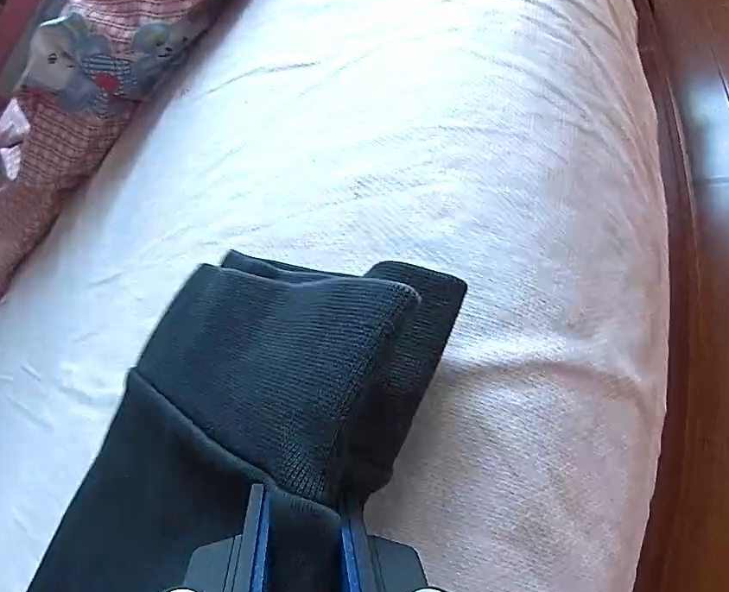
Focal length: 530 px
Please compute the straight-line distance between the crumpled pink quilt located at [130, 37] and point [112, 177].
143 mm
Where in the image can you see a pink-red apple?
This image doesn't seem to have a pink-red apple in it.
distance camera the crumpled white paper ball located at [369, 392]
The camera can't see the crumpled white paper ball from here.
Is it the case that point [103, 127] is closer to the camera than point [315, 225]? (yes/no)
no
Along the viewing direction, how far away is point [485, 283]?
170 mm
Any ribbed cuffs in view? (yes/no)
yes
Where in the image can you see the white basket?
I can't find the white basket in this picture.
